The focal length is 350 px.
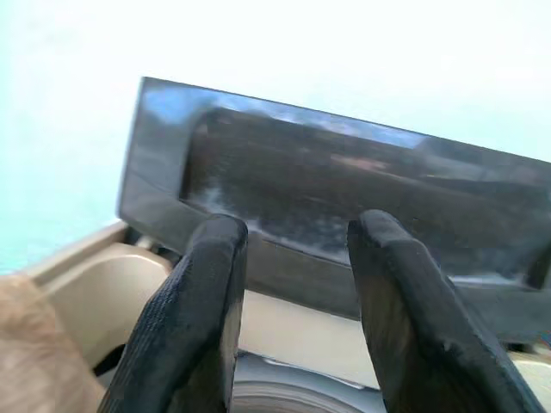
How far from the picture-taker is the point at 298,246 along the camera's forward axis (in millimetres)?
293

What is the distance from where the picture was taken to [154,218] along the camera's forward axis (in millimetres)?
302

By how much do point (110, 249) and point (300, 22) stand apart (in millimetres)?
350

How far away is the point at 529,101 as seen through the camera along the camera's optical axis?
0.41 m

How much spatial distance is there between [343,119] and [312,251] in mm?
111

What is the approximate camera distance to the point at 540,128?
41.9 centimetres

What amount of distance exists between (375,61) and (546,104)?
206mm

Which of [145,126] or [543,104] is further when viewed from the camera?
[543,104]

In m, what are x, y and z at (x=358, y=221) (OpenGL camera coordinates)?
(0.023, -0.006, -0.097)

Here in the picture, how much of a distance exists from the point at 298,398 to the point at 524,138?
0.41 meters

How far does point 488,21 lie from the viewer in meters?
0.41

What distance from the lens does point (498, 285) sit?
0.902 feet

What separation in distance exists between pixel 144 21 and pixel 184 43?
0.07 metres

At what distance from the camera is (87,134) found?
0.53 m

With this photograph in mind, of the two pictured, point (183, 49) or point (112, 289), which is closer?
point (112, 289)

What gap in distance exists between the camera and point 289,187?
28.8 cm

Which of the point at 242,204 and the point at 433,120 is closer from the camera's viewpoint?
the point at 242,204

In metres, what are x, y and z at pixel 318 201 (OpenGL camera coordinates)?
(0.036, 0.000, -0.286)

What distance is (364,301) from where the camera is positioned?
0.276 feet

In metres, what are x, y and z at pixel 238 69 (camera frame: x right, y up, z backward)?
(-0.048, 0.178, -0.469)

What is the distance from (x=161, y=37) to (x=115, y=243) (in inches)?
12.23
